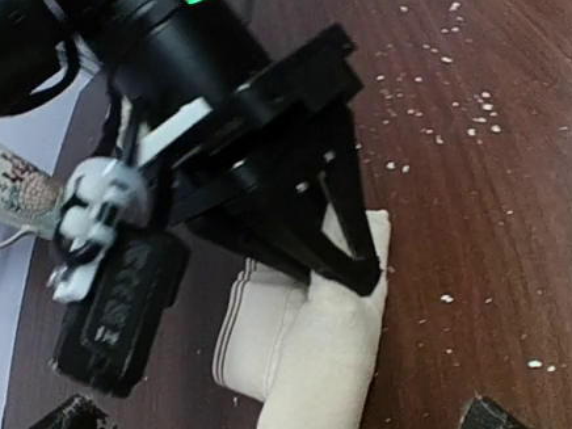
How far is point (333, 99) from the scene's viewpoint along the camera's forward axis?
6.14 inches

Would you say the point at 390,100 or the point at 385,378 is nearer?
the point at 385,378

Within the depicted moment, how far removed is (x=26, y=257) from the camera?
57.0cm

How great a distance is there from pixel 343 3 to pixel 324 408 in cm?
30.3

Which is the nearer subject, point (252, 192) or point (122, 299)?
point (122, 299)

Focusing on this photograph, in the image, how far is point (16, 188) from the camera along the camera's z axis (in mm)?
452

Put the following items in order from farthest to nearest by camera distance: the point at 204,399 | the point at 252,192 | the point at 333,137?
the point at 204,399 > the point at 333,137 > the point at 252,192

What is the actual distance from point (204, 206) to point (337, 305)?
6.8 centimetres

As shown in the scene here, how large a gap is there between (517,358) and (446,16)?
210mm

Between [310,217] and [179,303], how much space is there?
0.592 ft

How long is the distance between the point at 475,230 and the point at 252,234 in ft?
0.33

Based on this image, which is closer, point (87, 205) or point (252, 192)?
point (87, 205)

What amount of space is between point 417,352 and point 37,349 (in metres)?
0.44

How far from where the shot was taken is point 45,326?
17.53 inches

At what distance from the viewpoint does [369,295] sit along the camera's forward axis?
0.19 meters

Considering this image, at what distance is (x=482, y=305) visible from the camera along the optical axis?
17.4cm

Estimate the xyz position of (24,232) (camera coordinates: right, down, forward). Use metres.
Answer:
(-0.320, 0.025, 0.477)

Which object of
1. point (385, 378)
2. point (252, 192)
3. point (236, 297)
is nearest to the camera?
point (252, 192)

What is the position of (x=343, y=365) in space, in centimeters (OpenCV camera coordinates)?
(2.3, 6.0, 16.9)

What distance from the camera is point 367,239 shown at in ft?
0.62

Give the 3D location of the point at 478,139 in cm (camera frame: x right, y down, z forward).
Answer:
(9.8, -3.7, 20.8)

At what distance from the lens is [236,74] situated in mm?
147

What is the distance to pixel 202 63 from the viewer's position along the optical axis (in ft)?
0.47
